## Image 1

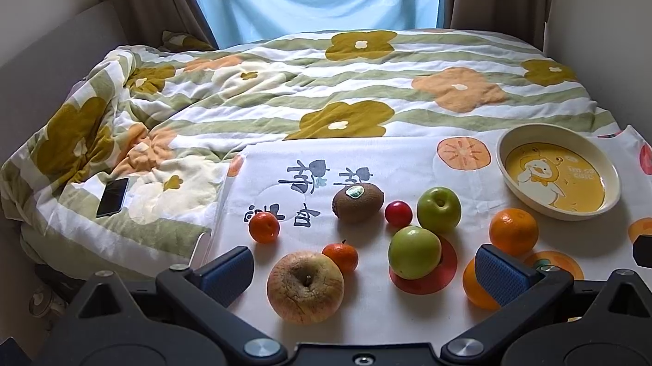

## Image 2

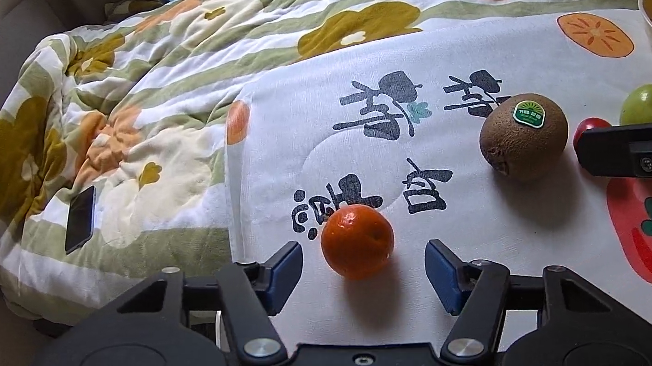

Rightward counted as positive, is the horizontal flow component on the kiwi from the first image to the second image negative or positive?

Positive.

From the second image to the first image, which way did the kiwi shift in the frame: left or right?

Left.

